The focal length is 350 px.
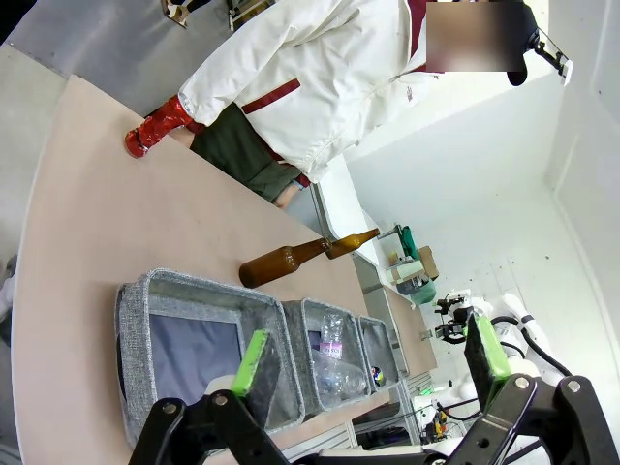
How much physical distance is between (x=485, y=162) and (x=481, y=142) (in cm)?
26.0

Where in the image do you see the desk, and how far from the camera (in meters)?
(88, 223), 0.406 meters

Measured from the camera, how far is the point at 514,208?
316.1cm

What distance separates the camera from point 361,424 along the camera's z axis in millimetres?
1977

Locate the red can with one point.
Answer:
(156, 129)

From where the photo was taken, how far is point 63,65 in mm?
1340

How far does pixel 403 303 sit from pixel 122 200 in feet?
7.375

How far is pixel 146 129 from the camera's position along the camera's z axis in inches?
19.88

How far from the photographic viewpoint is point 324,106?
2.498ft

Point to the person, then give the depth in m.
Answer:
(320, 78), 0.716 m

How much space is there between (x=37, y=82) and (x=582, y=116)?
3.427 m

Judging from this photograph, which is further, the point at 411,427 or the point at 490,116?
the point at 490,116

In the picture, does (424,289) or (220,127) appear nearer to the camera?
(220,127)

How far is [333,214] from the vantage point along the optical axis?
1456 millimetres

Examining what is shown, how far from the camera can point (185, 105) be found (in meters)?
0.507

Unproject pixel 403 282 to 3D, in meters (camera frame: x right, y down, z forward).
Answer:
(0.654, 0.312, 2.389)

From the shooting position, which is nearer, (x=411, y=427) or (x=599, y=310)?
(x=411, y=427)

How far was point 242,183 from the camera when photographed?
882 millimetres

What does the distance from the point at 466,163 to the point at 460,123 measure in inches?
19.12

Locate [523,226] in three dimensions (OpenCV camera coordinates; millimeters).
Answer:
(2141, -116, 3076)
